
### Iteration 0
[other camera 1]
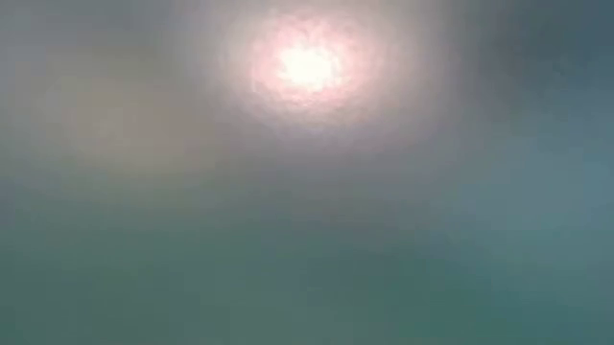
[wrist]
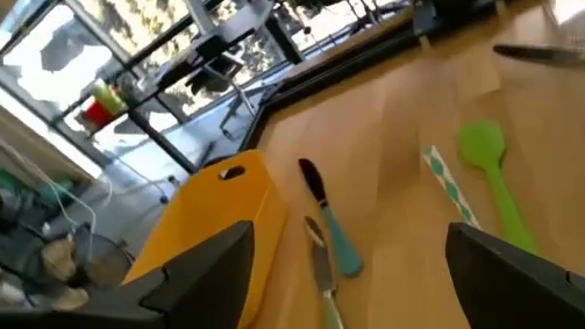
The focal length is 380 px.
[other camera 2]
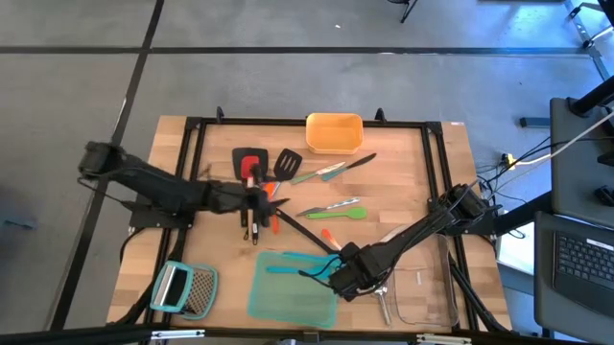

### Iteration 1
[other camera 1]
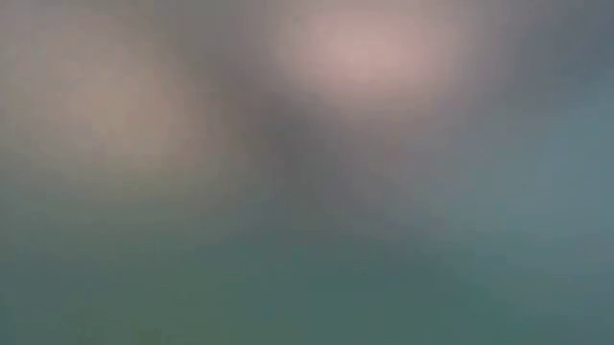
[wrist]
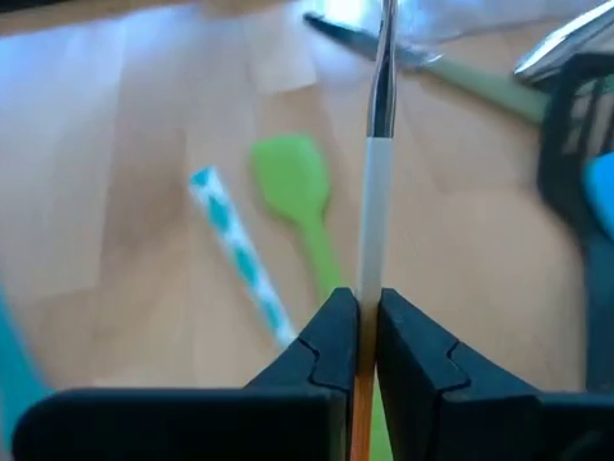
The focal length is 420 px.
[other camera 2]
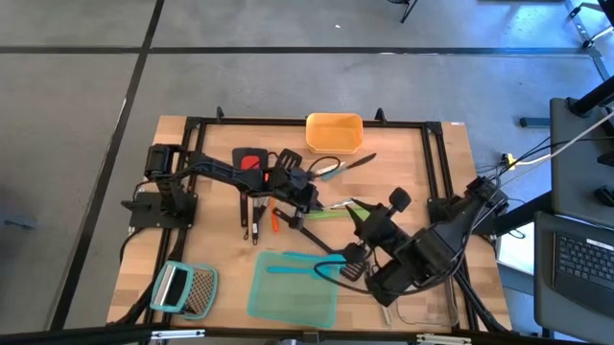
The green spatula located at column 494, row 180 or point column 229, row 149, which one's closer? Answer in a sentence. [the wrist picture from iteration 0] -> Out of point column 229, row 149 and the green spatula located at column 494, row 180, closest to the camera is the green spatula located at column 494, row 180.
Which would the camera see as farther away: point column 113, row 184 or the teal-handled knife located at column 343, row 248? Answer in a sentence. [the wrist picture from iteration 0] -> For point column 113, row 184 versus the teal-handled knife located at column 343, row 248, the deeper object is point column 113, row 184.
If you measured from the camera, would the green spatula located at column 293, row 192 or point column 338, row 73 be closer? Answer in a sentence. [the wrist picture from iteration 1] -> Checking the green spatula located at column 293, row 192 against point column 338, row 73, the one with less depth is the green spatula located at column 293, row 192.
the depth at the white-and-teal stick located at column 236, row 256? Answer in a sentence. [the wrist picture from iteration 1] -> The distance between the lens and the white-and-teal stick located at column 236, row 256 is 21cm.
